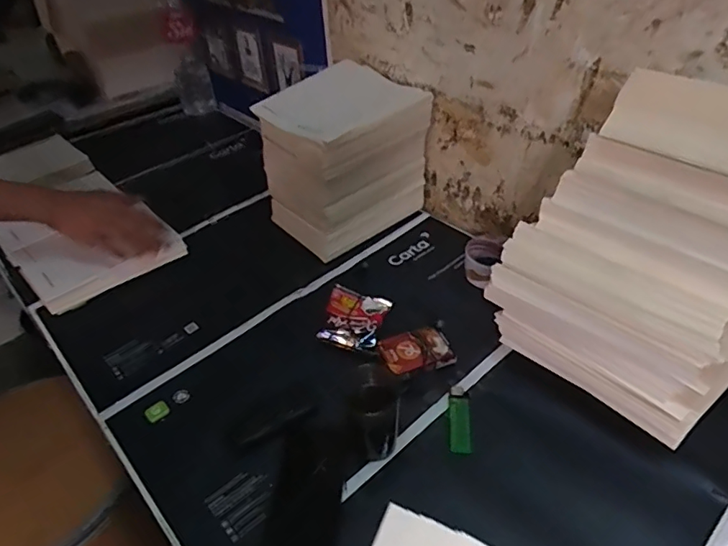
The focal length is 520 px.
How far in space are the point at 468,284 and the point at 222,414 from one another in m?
0.40

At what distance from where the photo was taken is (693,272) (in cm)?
47.9

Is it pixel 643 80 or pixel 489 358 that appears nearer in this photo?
pixel 643 80

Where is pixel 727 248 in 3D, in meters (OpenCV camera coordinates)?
(0.319, -0.022, 0.458)

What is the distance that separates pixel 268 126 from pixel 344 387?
0.41m

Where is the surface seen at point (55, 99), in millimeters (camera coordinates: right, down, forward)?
(-812, -457, 1372)

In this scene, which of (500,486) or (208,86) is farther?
(208,86)

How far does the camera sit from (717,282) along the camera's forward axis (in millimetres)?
464

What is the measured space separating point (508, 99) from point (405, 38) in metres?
0.21

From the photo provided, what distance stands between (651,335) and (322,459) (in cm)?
36.3

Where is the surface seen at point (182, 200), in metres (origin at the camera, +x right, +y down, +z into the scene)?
(-0.501, -0.202, 1.441)

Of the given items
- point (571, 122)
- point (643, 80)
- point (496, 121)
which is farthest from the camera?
point (496, 121)

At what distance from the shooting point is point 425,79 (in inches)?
32.38

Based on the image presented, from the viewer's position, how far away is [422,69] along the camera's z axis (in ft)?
2.69

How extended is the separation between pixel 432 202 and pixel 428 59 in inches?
9.78

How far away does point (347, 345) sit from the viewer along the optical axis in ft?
2.30

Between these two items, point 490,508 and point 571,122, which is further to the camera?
point 571,122

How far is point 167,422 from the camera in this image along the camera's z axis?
2.162 ft

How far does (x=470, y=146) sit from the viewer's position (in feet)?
2.69

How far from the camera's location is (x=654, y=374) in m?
0.50

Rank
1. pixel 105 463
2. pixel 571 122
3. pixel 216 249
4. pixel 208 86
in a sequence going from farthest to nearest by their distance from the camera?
pixel 208 86 → pixel 216 249 → pixel 105 463 → pixel 571 122

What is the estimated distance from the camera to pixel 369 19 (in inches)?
33.41

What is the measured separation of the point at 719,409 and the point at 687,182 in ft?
0.95
